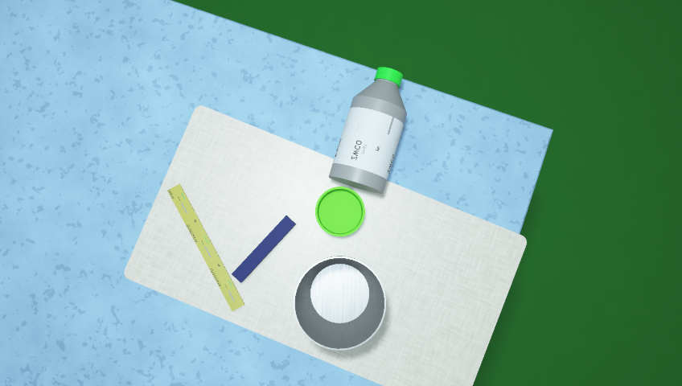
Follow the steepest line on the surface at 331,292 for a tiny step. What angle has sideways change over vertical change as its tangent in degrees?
90
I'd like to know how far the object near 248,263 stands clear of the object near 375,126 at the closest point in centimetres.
6
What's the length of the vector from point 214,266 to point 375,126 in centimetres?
24
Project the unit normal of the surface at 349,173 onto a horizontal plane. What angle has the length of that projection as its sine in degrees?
19
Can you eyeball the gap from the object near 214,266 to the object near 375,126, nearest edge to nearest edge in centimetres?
16
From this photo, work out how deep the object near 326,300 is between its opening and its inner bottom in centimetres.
10
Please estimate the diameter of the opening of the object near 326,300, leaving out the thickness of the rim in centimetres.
9
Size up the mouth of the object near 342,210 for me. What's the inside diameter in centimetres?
5
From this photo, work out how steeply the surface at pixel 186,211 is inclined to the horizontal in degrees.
0
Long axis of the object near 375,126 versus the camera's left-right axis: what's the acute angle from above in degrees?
73
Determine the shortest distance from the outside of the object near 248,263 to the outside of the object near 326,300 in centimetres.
5
